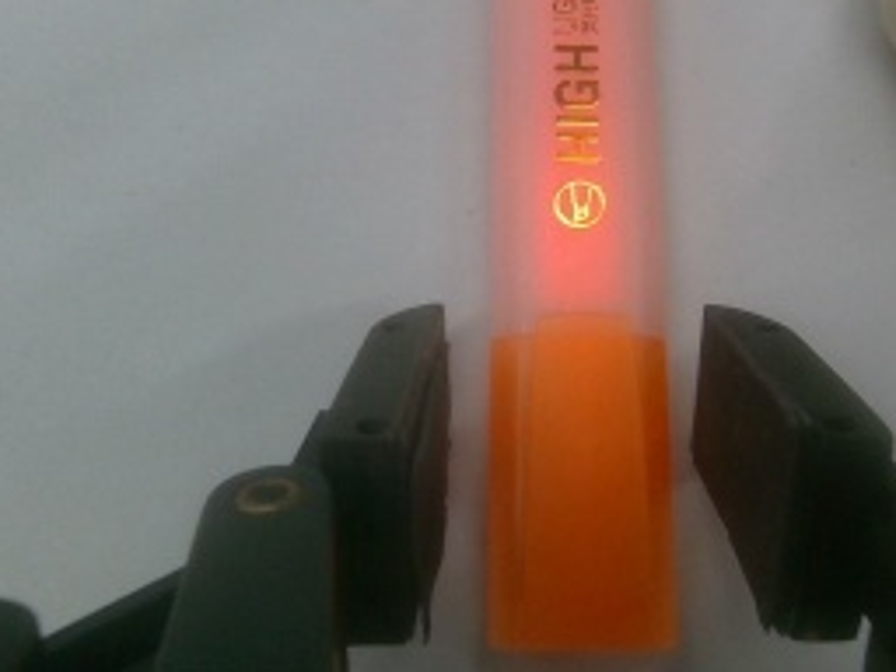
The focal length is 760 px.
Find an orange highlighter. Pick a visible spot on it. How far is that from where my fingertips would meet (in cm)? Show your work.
Where the fingertips would meet: pixel (566, 373), depth ≈ 11.4 cm
Orange highlighter: pixel (579, 400), depth ≈ 9.7 cm
Forward = object depth - fingertip depth = 9.7 - 11.4 = -1.7 cm
Right of the fingertips ≈ 0.0 cm
Down from the fingertips ≈ 0.2 cm
Total distance = √(forward² + right² + down²) = √((-1.7)² + 0.0² + 0.2²) = 1.7 cm
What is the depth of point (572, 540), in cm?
9.3
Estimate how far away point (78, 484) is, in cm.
10.7
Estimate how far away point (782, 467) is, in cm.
7.2
